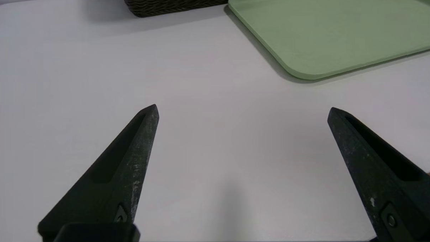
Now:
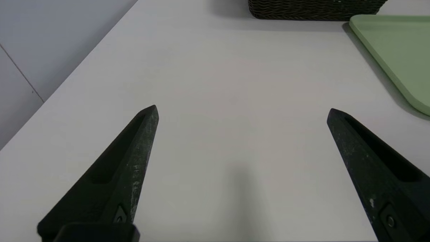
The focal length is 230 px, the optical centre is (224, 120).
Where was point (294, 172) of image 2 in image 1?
[203, 171]
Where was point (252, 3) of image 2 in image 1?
[128, 3]
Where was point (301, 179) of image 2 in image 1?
[210, 175]
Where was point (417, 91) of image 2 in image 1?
[292, 60]
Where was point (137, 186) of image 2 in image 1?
on the gripper
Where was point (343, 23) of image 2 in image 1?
[224, 6]
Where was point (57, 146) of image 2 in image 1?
out of view
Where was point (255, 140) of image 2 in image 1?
[161, 152]
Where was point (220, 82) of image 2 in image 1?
[112, 99]
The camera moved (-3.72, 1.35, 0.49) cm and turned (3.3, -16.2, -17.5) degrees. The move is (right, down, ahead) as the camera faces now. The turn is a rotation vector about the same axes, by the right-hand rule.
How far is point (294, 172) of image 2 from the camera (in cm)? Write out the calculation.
Same point in image 1: (203, 171)
Lens distortion: small
Corrected for the turn = (203, 171) rotated by (-3.3, 16.2, 17.5) degrees = (251, 186)
Disparity in x = 251 - 294 = -43 px
Pixels from centre = 251 - 224 = 27 px
Depth = (focal length × move right - pixels from centre × move ahead) / disparity = (230 × (-3.72) - 27 × 0.49) / (-43) = (-855.6 - 13.23) / (-43) = -868.83 / (-43) = 20.2 cm
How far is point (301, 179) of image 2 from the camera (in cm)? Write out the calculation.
Same point in image 1: (210, 175)
Lens distortion: small
Corrected for the turn = (210, 175) rotated by (-3.3, 16.2, 17.5) degrees = (256, 193)
Disparity in x = 256 - 301 = -45 px
Pixels from centre = 256 - 224 = 32 px
Depth = (focal length × move right - pixels from centre × move ahead) / disparity = (230 × (-3.72) - 32 × 0.49) / (-45) = (-855.6 - 15.68) / (-45) = -871.28 / (-45) = 19.4 cm
